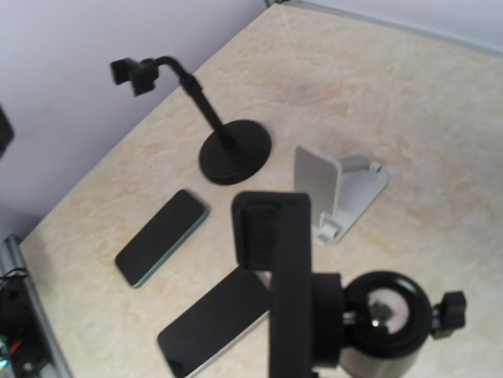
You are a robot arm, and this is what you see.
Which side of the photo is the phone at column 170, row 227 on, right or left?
left
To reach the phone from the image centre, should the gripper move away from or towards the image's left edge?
towards
